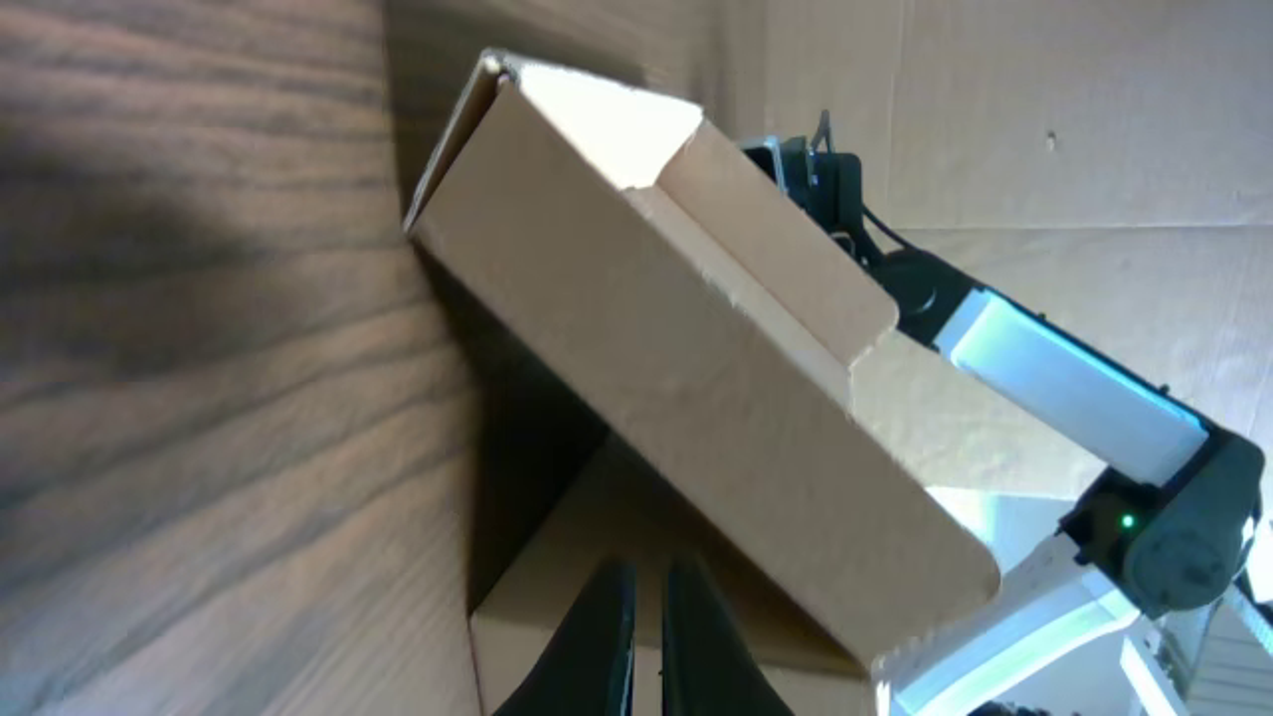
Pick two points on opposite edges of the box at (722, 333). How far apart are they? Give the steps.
True size ≈ 13.6 cm
Endpoints: (468, 87), (991, 594)
Apparent size = √((991 - 468)² + (594 - 87)²) = 728 px
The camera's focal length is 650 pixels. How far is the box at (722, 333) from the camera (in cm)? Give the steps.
Distance = focal length × true size / apparent size = 650 × 13.6 / 728 = 12.1 cm
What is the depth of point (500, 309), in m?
0.132
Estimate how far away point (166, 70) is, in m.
0.087
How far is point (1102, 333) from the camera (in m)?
0.873
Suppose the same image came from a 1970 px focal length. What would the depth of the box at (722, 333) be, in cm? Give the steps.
Distance = focal length × true size / apparent size = 1970 × 13.6 / 728 = 36.8 cm
